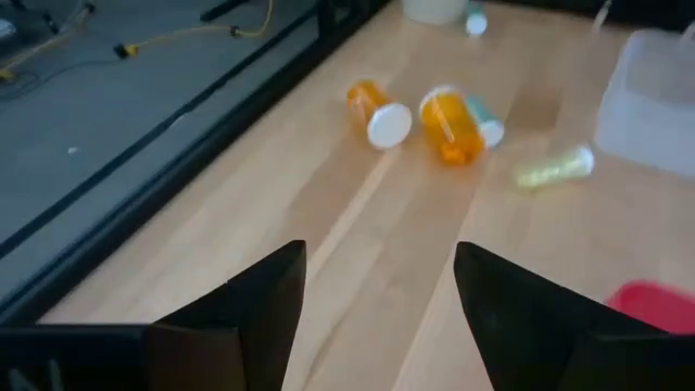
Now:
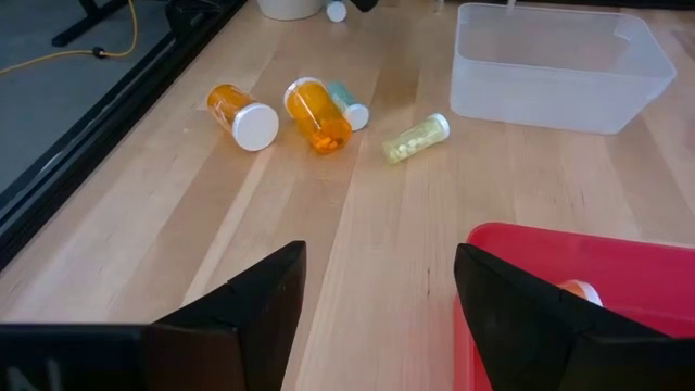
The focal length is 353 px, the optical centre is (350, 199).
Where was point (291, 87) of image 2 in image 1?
[431, 94]
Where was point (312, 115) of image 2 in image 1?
[447, 126]
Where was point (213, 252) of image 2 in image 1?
[332, 237]
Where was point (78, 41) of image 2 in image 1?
[222, 18]
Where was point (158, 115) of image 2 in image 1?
[297, 99]
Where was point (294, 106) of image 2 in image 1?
[431, 114]
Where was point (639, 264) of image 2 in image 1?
out of view
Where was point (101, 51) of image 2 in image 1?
[237, 29]
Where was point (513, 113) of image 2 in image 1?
[675, 162]
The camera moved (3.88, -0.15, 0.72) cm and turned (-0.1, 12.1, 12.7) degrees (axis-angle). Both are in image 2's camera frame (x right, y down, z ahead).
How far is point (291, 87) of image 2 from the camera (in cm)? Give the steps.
Same point in image 1: (431, 94)
Lens distortion: small
Without the rotation = (431, 94) rotated by (0.1, -12.1, -12.7) degrees = (331, 88)
Parallax in x = 331 - 291 = 40 px
Pixels from centre = 331 - 350 = -19 px
Depth = (focal length * move right - pixels from centre * move ahead) / parallax = (353 * 3.88 - (-19) * 0.72) / 40 = (1369.64 - (-13.68)) / 40 = 1383.32 / 40 = 34.6 cm
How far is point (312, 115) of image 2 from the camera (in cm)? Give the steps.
Same point in image 1: (447, 126)
Lens distortion: small
Without the rotation = (447, 126) rotated by (0.1, -12.1, -12.7) degrees = (353, 117)
Parallax in x = 353 - 312 = 41 px
Pixels from centre = 353 - 350 = 3 px
Depth = (focal length * move right - pixels from centre * move ahead) / parallax = (353 * 3.88 - 3 * 0.72) / 41 = (1369.64 - 2.16) / 41 = 1367.48 / 41 = 33.4 cm
